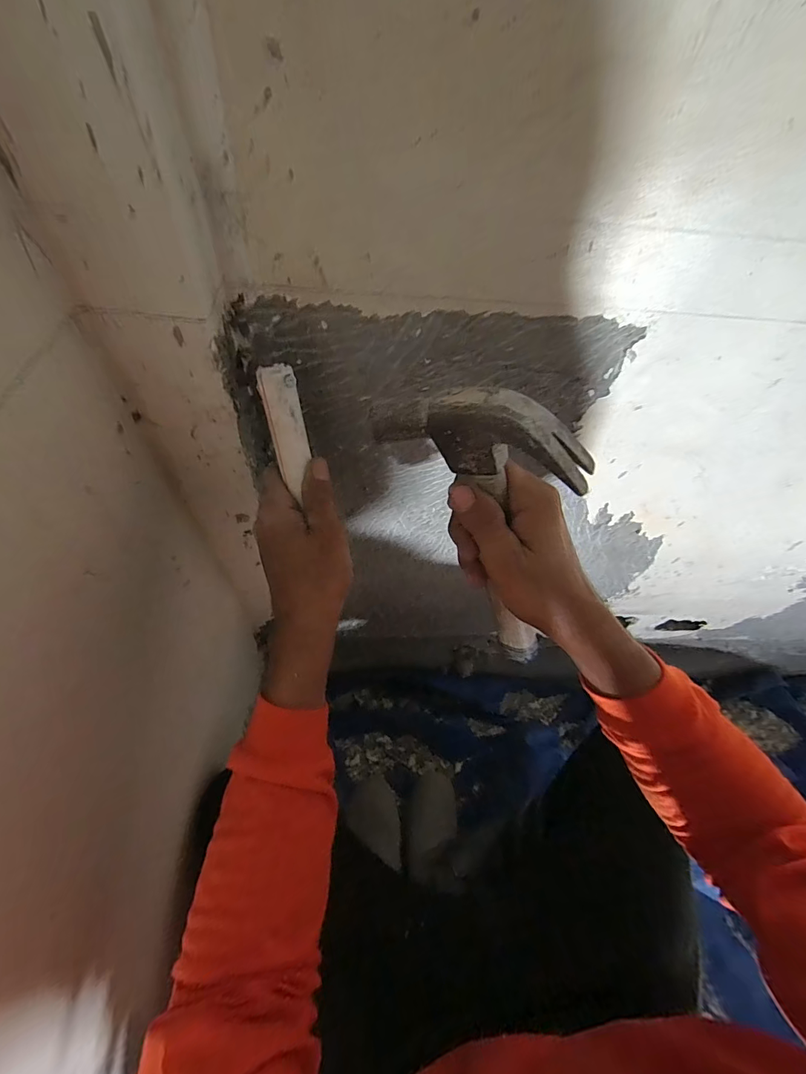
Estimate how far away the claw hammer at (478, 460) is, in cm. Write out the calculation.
Edge pixels: (379, 408), (532, 656)
Real span across the line of sight ≈ 21.2 cm
Span in pixels = √((532 − 379)² + (656 − 408)²) = 291 px
Focal length ≈ 430 px
Depth = focal length × real span / span in pixels = 430 × 21.2 / 291 = 31.3 cm
